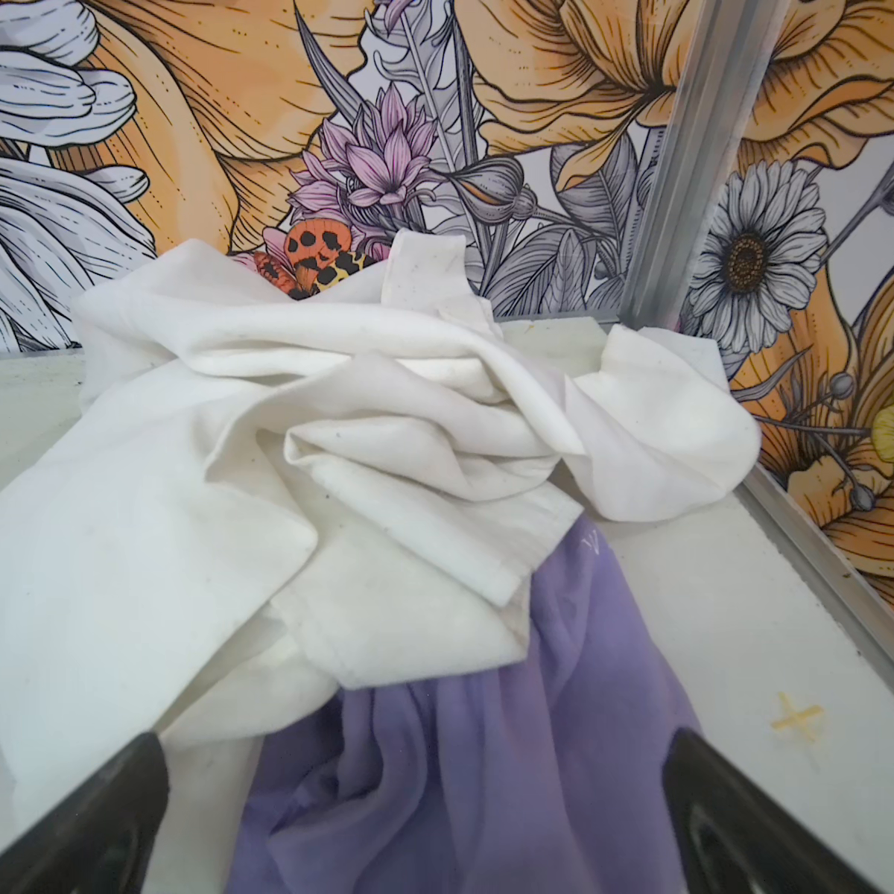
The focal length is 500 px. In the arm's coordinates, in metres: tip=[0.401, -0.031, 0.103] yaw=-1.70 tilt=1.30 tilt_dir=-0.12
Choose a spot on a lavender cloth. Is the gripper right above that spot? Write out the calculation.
Lavender cloth: at (484, 780)
Spot straight below the gripper: (411, 850)
Error right in the image ≈ 0.018 m
Error up in the image ≈ 0.009 m
Image right, in the arm's axes = (cos(yaw), sin(yaw)) = (cos(-1.70), sin(-1.70)) = (-0.129, -0.992)
Image up, in the arm's axes = (-sin(yaw), cos(yaw)) = (0.992, -0.129)
Move = error right × image right + error up × image up = 0.018 × (-0.129, -0.992) + 0.009 × (0.992, -0.129) = (0.007, -0.019) m
Target = tip + move = (0.401, -0.031) + (0.007, -0.019) = (0.408, -0.050) m
Distance to move = √(0.007² + (-0.019)²) = 0.02025 m
Lined up (within 0.02 m)? 0.02025 ≥ 0.02, so no
